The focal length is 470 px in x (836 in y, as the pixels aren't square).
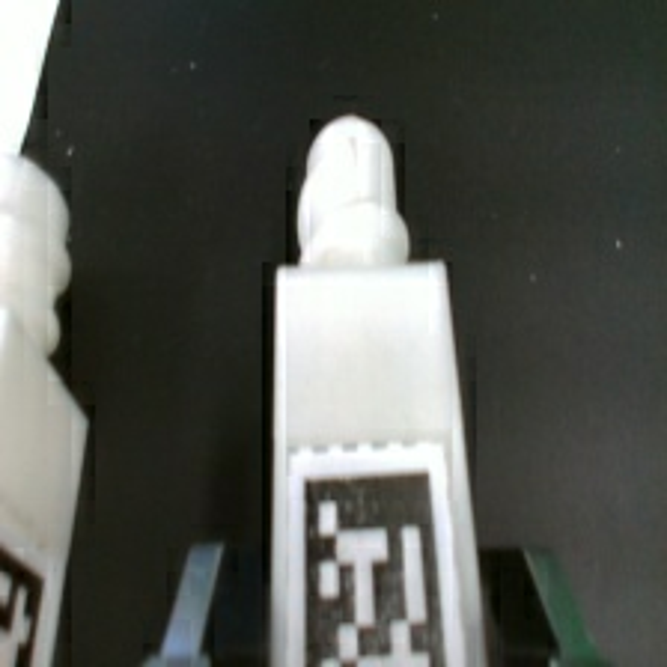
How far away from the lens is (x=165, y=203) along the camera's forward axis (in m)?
0.128

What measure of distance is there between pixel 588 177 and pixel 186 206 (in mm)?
110

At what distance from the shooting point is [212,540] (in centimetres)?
10.2

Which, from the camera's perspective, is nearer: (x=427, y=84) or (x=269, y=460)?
(x=269, y=460)

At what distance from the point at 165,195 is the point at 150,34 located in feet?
0.122

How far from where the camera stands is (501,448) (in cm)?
10.8

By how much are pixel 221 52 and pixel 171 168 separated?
0.028 metres

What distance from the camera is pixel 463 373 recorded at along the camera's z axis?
0.113 metres

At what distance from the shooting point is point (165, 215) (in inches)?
4.99

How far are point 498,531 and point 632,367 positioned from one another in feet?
0.138

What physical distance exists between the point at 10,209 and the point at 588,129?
0.473 ft

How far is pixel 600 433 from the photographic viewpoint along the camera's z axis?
4.28 inches

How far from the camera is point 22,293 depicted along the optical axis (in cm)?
9.4

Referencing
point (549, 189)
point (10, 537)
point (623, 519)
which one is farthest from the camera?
point (549, 189)

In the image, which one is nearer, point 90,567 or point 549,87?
point 90,567

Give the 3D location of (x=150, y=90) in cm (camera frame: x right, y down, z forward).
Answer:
(-5.6, -3.9, 13.9)

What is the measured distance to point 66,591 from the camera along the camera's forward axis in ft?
0.325

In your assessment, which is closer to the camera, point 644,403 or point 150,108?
point 644,403

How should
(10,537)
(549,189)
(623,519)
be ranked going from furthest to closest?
(549,189), (623,519), (10,537)

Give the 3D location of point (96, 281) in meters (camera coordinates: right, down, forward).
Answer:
(-0.062, -0.007, 0.121)

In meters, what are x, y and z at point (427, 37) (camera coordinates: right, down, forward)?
(0.027, -0.050, 0.145)

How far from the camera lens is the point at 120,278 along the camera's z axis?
0.121 m

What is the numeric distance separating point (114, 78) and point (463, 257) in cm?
10.6
